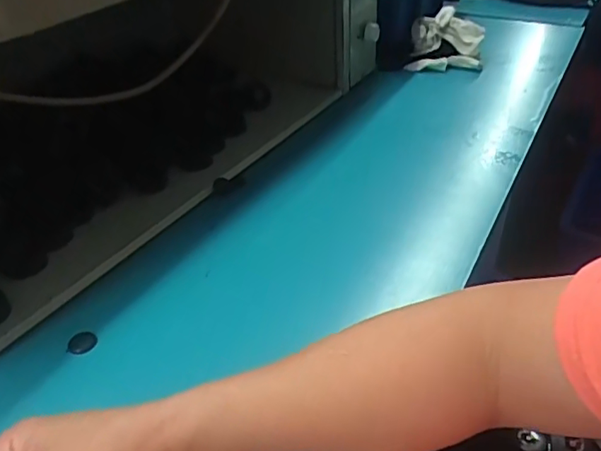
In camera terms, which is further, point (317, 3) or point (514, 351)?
point (317, 3)

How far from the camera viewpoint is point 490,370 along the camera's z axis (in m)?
0.302

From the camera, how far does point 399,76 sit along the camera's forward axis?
0.938 m

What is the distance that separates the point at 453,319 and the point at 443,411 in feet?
0.174

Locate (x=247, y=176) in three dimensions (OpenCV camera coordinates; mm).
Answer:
(-65, -61, 679)

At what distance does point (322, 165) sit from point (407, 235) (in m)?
0.226

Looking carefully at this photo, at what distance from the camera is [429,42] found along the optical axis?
3.627 ft

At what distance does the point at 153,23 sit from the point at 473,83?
57.3 centimetres

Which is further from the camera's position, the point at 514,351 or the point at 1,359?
the point at 1,359

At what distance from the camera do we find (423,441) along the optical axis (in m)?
0.316

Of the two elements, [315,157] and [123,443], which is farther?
[315,157]

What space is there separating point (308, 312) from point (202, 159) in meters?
0.324

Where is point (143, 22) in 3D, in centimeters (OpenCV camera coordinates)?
(-28.8, -37.1, 100.5)

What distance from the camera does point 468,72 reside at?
90.2cm

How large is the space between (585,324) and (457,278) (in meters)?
0.711

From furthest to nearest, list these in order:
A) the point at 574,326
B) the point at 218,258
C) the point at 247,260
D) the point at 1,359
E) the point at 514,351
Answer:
the point at 247,260, the point at 218,258, the point at 1,359, the point at 514,351, the point at 574,326

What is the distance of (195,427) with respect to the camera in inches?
11.47

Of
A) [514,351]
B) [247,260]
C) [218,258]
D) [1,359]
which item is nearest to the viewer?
[514,351]

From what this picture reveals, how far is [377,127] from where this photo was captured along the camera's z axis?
0.943m

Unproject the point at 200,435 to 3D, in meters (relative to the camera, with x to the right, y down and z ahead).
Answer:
(-0.053, 0.111, 0.291)

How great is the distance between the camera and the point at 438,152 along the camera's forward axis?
88.4cm

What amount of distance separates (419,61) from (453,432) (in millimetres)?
708

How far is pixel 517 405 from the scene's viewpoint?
1.005 ft
